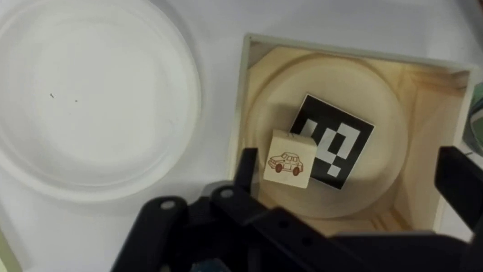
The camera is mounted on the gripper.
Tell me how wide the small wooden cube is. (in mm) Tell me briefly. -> 29 millimeters wide.
